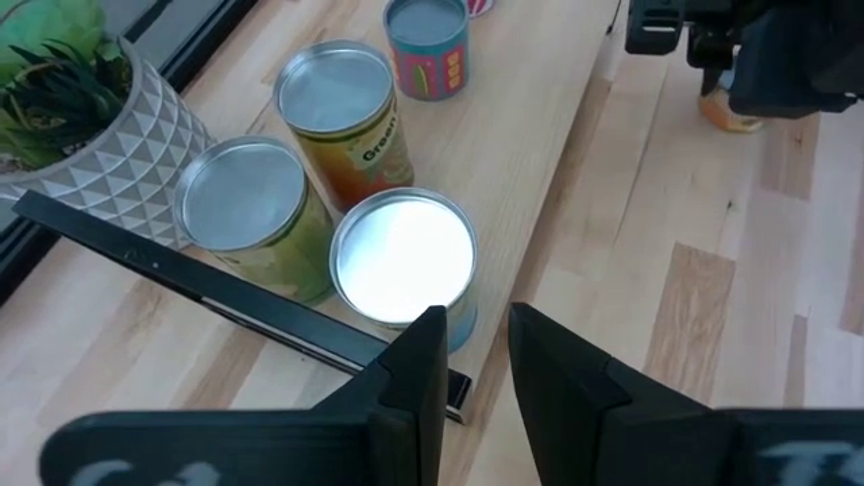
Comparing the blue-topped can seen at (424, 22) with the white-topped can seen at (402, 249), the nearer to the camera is the white-topped can.
